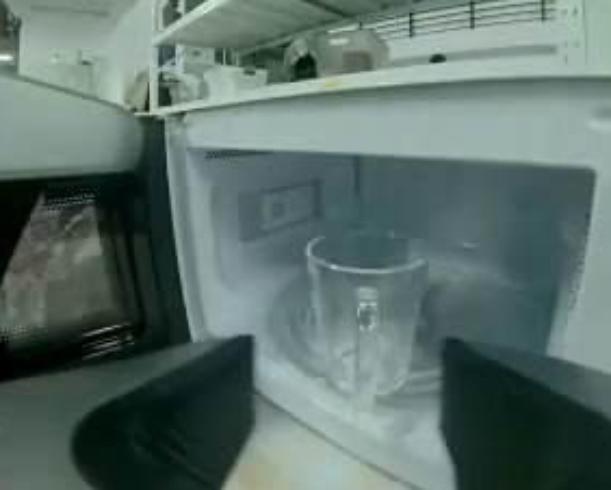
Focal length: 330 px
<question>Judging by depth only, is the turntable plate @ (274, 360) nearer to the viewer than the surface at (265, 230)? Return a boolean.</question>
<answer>true</answer>
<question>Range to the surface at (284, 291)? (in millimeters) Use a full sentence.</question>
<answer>In this image, the depth of the surface at (284, 291) is roughly 379 millimeters.</answer>
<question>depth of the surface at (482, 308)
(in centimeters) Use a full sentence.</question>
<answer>Measured from the camera, the surface at (482, 308) is 31.7 centimeters away.</answer>
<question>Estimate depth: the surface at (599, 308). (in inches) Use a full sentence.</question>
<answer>Measured from the camera, the surface at (599, 308) is 3.6 inches away.</answer>
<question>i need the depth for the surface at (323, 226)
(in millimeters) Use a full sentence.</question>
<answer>In this image, the depth of the surface at (323, 226) is roughly 450 millimeters.</answer>
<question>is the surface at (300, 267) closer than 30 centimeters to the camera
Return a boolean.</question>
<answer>false</answer>
